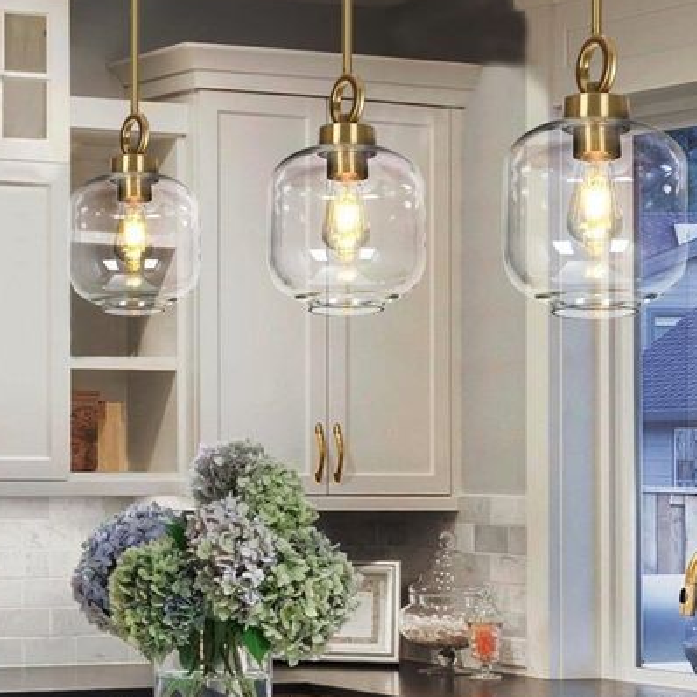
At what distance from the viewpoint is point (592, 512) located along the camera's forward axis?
523cm

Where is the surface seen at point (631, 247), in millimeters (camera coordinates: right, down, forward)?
(313, -112, 2288)

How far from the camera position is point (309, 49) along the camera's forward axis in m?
5.77

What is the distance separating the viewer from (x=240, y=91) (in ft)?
17.5

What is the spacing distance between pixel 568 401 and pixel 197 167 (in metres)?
1.11

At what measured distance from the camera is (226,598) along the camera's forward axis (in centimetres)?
257

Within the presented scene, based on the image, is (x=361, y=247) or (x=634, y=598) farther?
(x=634, y=598)

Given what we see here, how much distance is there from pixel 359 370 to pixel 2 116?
113 cm

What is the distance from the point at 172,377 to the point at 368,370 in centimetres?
52

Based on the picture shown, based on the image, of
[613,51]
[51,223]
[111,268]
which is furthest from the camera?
[51,223]

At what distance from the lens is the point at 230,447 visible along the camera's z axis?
2688 millimetres

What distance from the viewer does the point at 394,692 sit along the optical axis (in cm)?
482

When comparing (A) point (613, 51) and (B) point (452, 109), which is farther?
(B) point (452, 109)

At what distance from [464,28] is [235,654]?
10.4 ft

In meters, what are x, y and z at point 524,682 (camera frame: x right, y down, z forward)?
(0.43, 0.82, 5.07)

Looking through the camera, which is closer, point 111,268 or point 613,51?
point 613,51

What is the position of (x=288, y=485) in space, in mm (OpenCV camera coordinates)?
(-77, 176, 2666)

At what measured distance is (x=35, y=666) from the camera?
214 inches

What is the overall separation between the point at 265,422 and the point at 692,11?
4.90ft

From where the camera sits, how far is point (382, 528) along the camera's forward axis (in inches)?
231

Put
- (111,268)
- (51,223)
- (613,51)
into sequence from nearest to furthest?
1. (613,51)
2. (111,268)
3. (51,223)

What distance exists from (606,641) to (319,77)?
1.63 metres

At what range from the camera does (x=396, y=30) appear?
19.1ft
